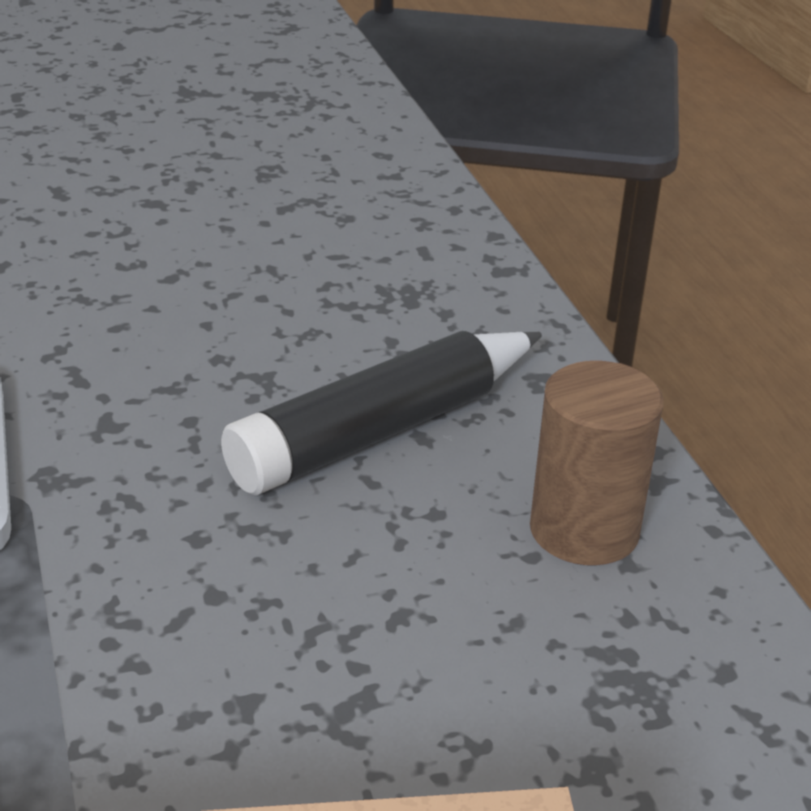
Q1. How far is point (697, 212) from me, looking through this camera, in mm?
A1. 2431 millimeters.

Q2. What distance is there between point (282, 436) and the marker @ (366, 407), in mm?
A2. 24 millimeters.

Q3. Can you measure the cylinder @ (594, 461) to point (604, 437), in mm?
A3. 7 millimeters.

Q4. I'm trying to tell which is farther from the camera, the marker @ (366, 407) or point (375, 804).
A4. The marker @ (366, 407).

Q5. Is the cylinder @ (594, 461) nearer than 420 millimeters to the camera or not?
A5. Yes.

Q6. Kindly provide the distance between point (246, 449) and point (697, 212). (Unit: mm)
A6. 2214 millimeters.

